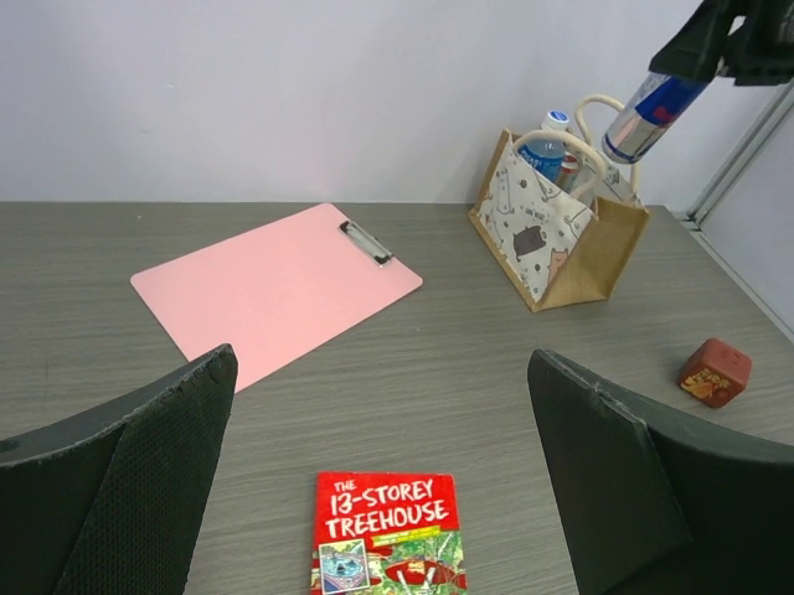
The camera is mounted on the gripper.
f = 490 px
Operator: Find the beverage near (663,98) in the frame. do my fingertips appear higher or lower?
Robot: lower
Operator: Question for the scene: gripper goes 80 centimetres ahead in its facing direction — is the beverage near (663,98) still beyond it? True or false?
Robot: false
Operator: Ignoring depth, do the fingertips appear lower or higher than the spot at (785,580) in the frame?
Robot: higher
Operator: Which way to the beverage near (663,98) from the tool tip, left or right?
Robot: right
